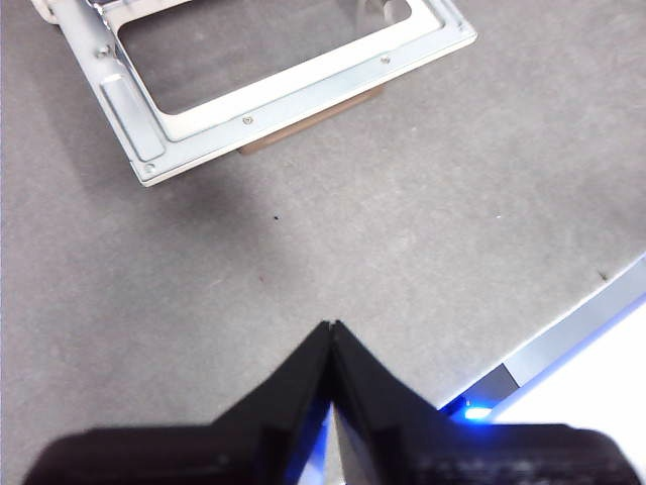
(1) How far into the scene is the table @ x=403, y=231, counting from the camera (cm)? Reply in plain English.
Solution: The depth of the table @ x=403, y=231 is 36.5 centimeters.
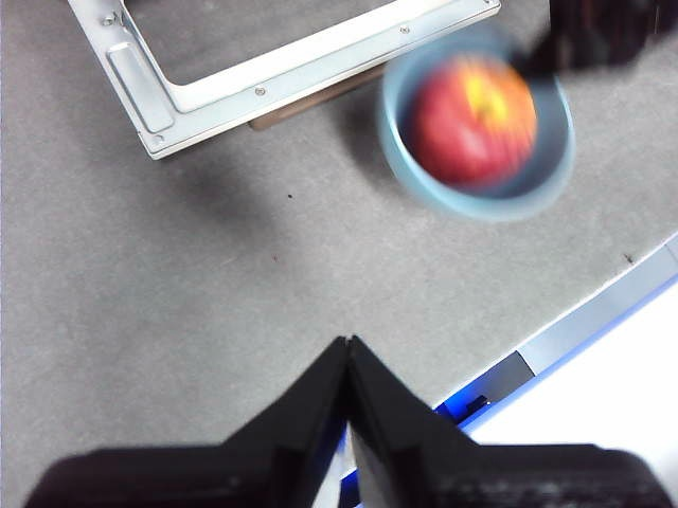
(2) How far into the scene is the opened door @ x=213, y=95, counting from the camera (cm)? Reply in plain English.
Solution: The depth of the opened door @ x=213, y=95 is 32.7 centimeters.
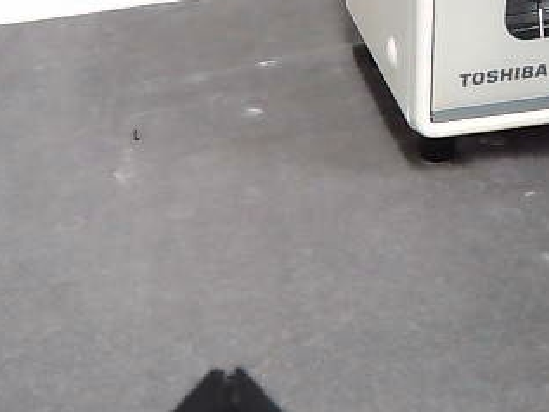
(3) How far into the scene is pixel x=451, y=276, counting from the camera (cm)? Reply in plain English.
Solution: The depth of pixel x=451, y=276 is 34.0 centimeters.
